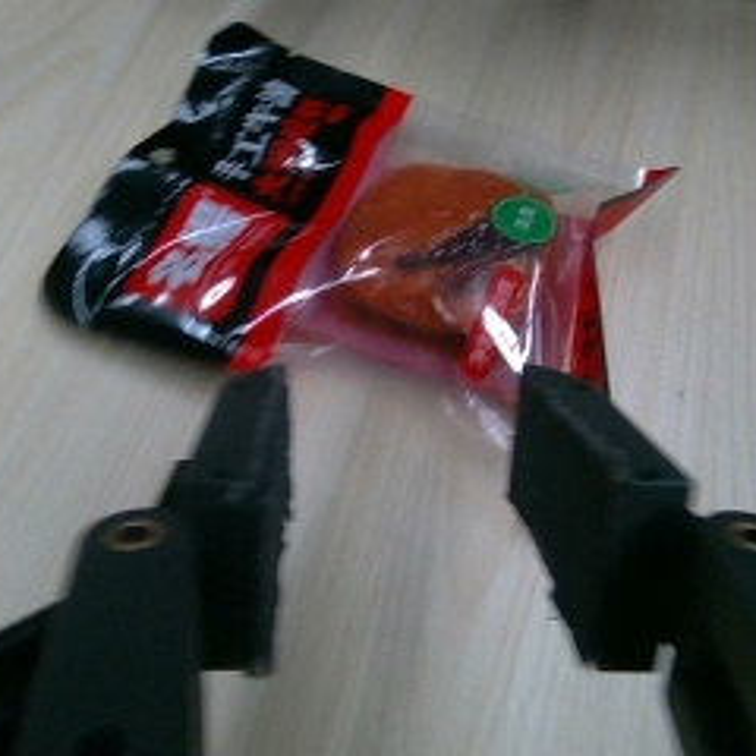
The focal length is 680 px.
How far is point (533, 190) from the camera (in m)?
0.186
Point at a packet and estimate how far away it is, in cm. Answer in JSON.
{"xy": [326, 215], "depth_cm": 19.0}
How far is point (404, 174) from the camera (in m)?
0.192
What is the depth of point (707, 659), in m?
0.066
